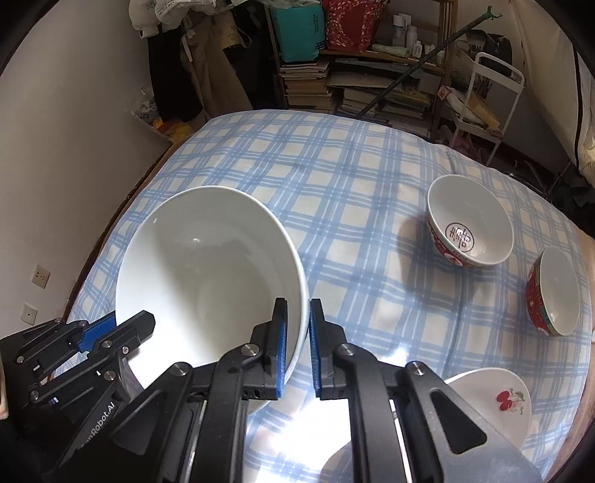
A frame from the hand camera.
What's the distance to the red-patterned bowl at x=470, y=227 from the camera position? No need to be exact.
22 centimetres
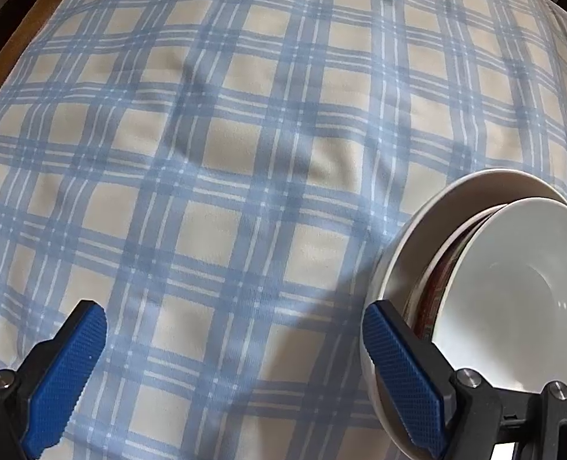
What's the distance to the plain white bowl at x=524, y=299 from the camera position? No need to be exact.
14 centimetres
